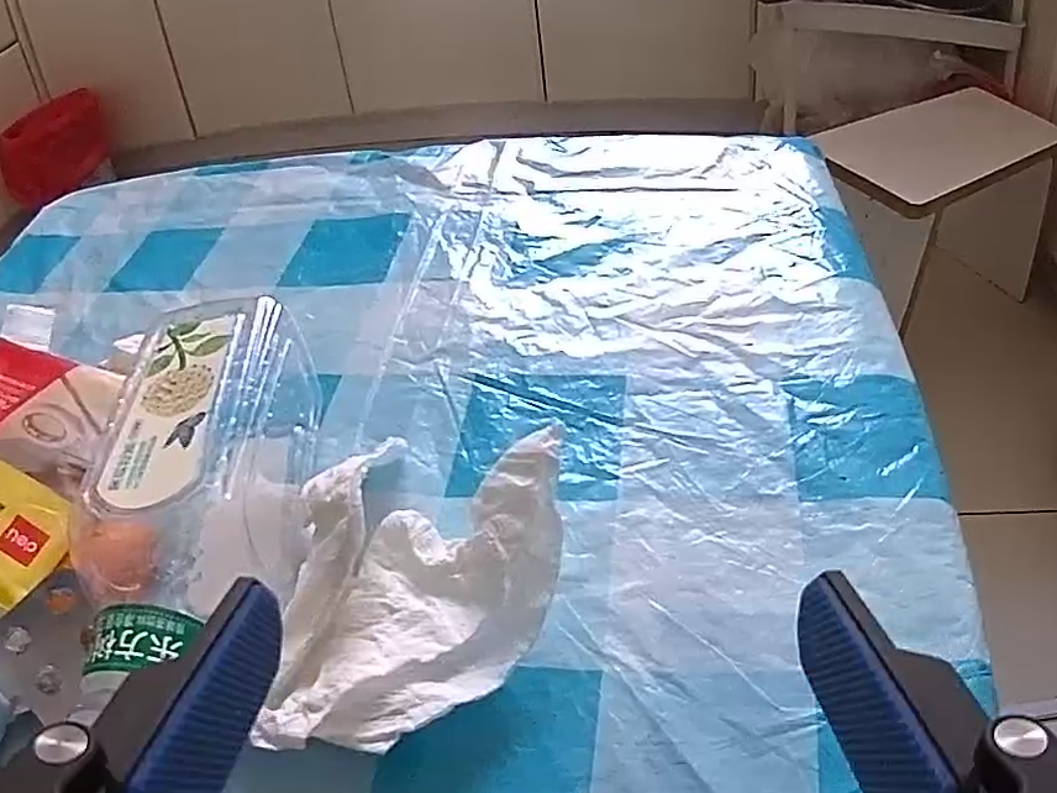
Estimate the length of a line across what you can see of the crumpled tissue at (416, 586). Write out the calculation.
Actual size ~ 6.7 cm
Edge pixels: (300, 564), (545, 612)
Apparent size = sqrt((545 - 300)**2 + (612 - 564)**2) = 250 px
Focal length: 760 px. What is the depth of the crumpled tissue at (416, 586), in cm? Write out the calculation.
Distance from the camera = focal length * actual size / apparent size = 760 * 6.7 / 250 = 20.4 cm
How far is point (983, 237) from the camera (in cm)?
92.7
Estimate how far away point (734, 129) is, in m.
1.282
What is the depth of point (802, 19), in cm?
89.4
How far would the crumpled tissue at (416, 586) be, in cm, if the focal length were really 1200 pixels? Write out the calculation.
Distance from the camera = focal length * actual size / apparent size = 1200 * 6.7 / 250 = 32.2 cm
